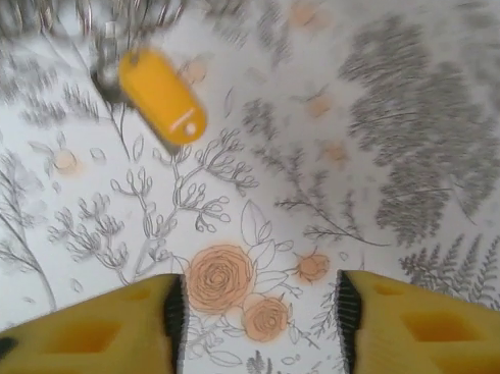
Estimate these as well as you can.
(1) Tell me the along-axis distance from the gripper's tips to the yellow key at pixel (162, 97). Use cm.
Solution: 10 cm.
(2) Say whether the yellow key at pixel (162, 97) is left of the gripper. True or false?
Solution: True.
